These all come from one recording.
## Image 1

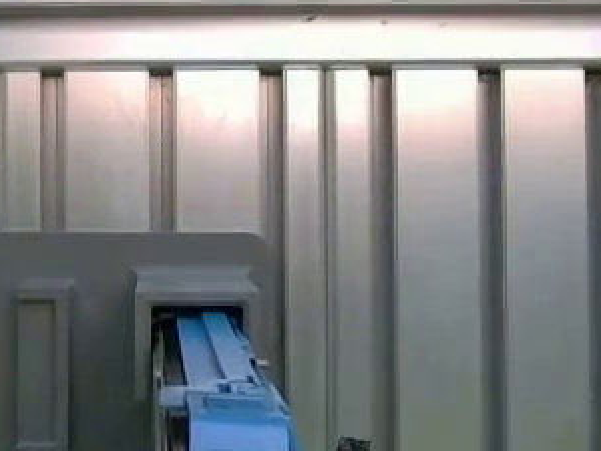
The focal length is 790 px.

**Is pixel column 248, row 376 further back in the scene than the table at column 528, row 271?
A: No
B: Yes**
A

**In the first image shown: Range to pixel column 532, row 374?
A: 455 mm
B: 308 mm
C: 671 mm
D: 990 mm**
B

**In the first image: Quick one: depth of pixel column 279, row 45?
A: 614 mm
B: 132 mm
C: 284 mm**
C

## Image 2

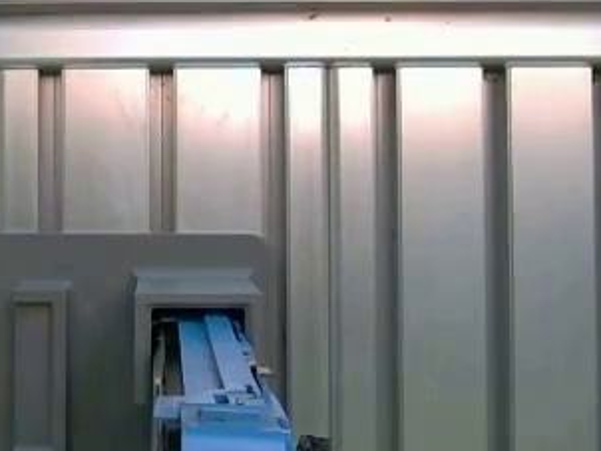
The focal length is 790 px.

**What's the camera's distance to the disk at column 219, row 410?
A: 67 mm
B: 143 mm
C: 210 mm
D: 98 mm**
B

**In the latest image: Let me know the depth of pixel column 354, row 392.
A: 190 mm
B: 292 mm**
B

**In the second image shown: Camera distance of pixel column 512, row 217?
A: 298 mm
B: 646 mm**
A

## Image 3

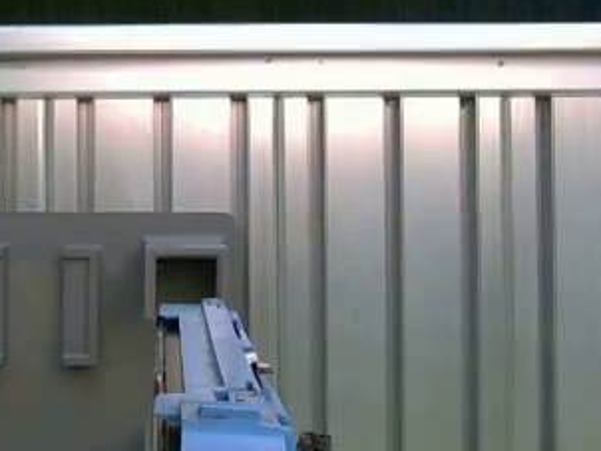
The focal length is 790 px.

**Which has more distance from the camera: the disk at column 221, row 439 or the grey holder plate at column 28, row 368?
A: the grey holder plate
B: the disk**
A

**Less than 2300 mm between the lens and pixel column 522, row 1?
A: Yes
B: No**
A

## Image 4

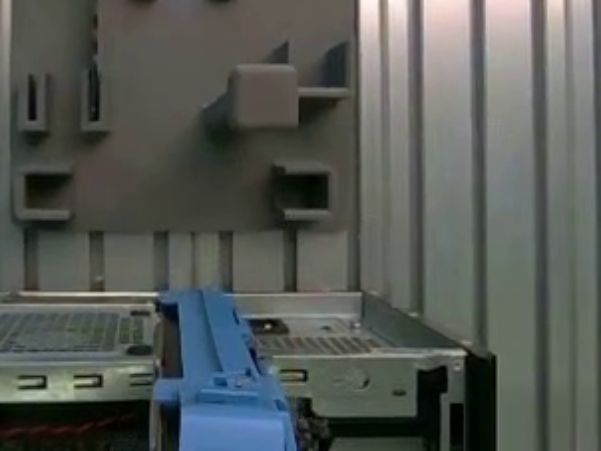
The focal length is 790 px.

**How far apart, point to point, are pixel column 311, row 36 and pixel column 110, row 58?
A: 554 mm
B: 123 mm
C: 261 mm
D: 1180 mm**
B

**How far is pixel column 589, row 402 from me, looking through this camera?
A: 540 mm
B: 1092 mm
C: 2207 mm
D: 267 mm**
A

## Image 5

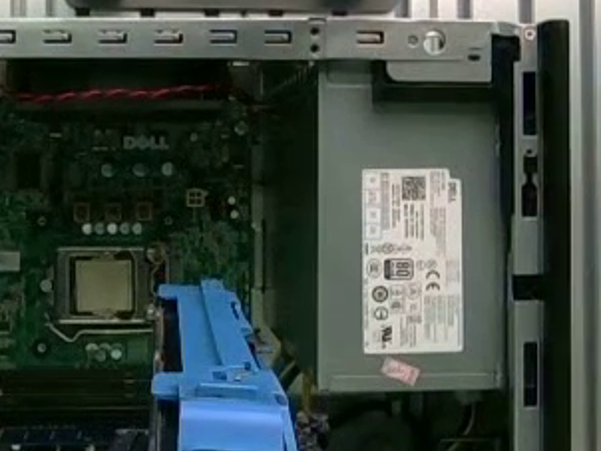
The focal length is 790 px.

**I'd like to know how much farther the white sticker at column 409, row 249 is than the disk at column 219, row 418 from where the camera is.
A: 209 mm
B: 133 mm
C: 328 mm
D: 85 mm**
A

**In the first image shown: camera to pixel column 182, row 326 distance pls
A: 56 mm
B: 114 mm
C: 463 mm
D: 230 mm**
D

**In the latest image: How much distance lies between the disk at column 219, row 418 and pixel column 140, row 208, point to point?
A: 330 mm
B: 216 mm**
A

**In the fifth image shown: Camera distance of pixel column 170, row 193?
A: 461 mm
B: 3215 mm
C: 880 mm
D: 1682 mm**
A

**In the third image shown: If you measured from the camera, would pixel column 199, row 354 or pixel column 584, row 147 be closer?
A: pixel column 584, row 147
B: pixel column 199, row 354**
B

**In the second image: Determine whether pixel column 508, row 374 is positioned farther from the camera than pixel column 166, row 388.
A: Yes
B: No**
A

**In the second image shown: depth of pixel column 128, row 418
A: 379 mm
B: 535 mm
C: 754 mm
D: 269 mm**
D

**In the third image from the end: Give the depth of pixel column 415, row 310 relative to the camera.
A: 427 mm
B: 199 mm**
A

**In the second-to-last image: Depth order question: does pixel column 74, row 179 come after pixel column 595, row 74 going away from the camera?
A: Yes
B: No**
B

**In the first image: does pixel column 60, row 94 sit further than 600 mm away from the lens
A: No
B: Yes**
A

